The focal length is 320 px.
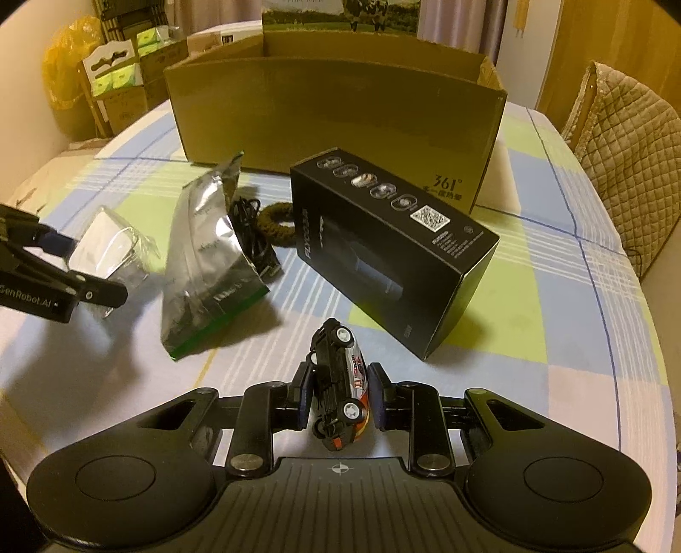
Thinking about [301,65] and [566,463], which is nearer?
[566,463]

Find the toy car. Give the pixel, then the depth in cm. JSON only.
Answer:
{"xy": [340, 383], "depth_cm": 11.2}

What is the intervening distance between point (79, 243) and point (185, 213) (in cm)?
9.6

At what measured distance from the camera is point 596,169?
517mm

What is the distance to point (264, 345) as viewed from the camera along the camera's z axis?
206 mm

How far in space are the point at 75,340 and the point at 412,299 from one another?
0.267 m

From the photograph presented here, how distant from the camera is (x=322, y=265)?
231 millimetres

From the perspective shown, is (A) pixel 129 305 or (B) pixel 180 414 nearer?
(B) pixel 180 414

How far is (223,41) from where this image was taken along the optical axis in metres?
0.454

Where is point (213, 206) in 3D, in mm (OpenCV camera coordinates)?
(-89, -61, 202)

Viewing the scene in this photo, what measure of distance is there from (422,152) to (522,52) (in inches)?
35.20

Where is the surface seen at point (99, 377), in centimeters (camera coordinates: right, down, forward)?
(-18.1, 6.2, 18.1)

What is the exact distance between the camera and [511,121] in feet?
1.571

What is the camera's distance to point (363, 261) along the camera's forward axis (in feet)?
0.624

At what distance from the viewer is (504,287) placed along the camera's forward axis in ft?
0.792

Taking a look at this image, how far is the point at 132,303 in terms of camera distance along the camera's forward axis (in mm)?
220

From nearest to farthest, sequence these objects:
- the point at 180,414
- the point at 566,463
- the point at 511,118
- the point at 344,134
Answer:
the point at 566,463 < the point at 180,414 < the point at 344,134 < the point at 511,118

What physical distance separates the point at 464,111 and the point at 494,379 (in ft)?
0.672
